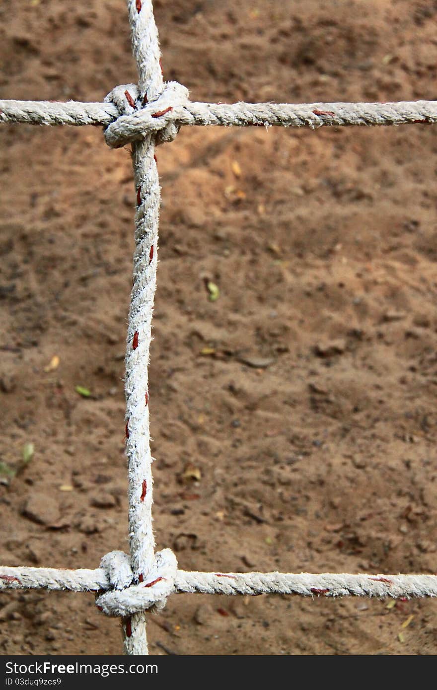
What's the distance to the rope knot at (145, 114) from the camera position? about 75.3 centimetres
